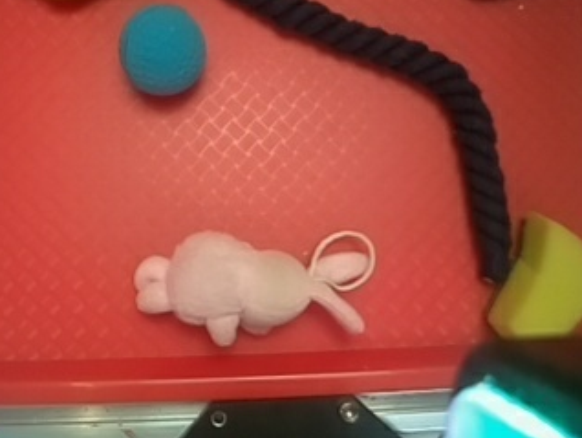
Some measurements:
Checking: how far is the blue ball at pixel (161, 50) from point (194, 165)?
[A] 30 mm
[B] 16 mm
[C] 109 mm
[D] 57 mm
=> [D] 57 mm
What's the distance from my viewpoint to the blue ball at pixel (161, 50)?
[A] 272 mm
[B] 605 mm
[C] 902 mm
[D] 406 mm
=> [A] 272 mm
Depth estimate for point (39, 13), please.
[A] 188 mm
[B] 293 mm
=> [B] 293 mm
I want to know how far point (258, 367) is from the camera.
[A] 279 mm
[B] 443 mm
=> [A] 279 mm
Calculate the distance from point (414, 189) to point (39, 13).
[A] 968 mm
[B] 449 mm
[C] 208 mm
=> [C] 208 mm
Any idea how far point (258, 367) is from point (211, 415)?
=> 30 mm
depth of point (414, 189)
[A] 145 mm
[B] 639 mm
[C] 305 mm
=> [C] 305 mm
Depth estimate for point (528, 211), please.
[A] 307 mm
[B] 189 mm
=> [A] 307 mm
